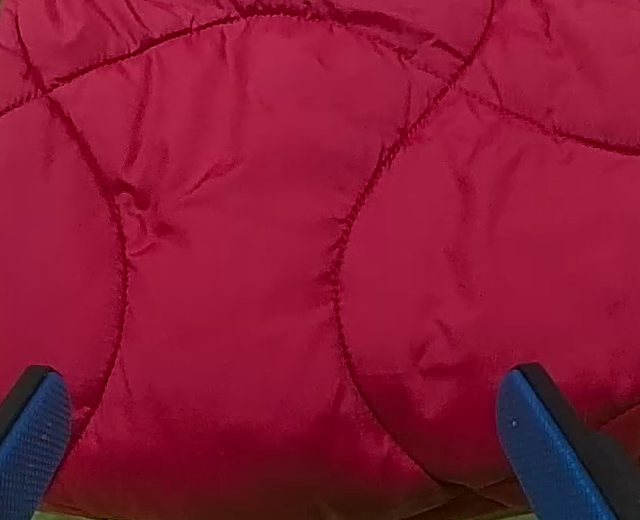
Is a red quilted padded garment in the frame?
yes

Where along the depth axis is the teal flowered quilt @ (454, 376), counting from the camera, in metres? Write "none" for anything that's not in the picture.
none

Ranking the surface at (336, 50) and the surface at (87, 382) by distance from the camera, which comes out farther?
surface at (336, 50)

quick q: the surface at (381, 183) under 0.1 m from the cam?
no

